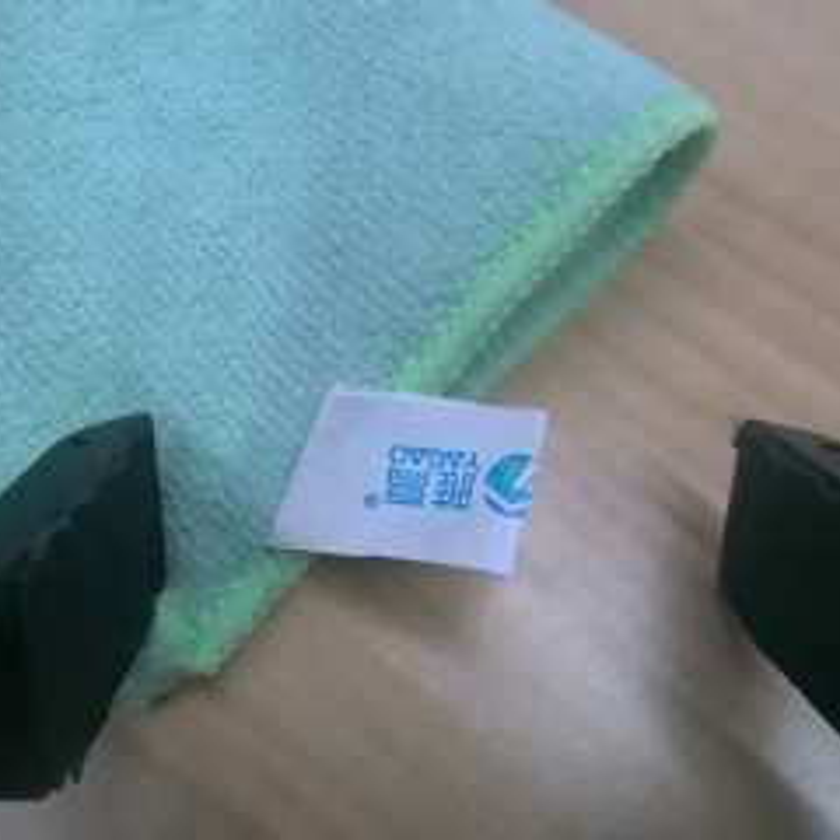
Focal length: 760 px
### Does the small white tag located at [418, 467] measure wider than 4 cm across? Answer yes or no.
no

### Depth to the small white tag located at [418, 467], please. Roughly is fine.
I'd estimate 10 cm.

